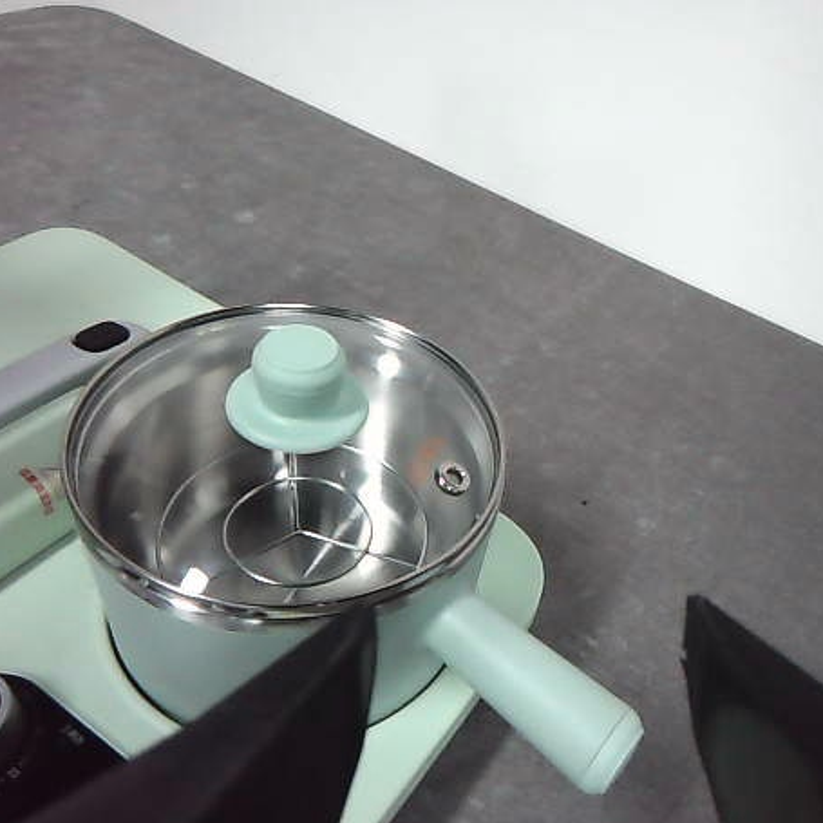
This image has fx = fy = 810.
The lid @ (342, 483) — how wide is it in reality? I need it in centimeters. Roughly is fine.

Somewhere near 15 centimetres.

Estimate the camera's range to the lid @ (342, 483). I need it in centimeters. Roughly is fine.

The depth is 34 centimetres.

